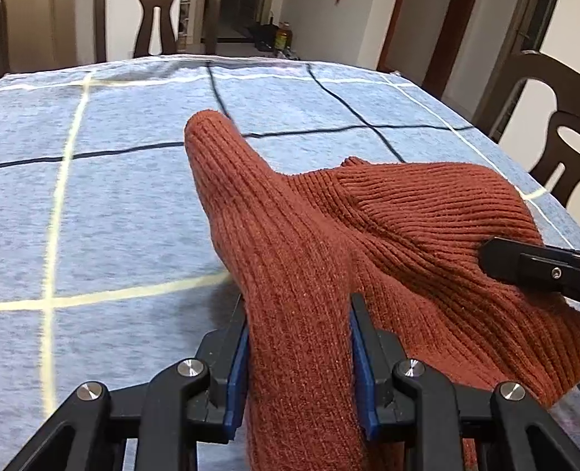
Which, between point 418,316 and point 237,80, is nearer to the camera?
point 418,316

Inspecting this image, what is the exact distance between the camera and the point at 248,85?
1.361 feet

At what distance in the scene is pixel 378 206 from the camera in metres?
0.162

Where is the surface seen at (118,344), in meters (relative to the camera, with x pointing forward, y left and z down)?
(0.165, 0.094, 0.061)

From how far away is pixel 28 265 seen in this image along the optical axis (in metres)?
0.180

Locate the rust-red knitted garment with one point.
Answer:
(358,231)

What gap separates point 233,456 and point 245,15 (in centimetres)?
400.1

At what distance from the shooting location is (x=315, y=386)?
9.3 centimetres

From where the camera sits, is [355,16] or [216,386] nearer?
[216,386]

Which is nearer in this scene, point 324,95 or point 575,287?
point 575,287

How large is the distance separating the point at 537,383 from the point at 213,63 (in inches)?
19.41

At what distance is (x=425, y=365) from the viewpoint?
0.260 feet

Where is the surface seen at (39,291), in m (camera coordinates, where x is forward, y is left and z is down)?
(0.171, 0.156, 0.038)

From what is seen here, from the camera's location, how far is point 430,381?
0.242ft

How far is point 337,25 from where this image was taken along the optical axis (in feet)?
7.406

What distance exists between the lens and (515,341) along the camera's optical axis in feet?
0.421

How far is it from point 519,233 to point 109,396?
0.185 m

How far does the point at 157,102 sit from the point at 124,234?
8.06 inches

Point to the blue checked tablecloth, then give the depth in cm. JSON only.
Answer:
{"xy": [52, 219], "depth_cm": 21.2}
